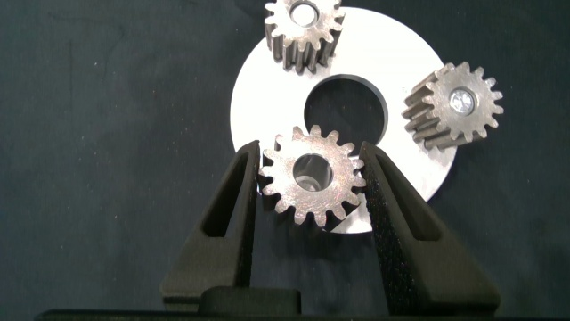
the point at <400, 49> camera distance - 181 mm
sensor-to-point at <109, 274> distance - 167 mm
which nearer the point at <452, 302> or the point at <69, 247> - the point at <452, 302>
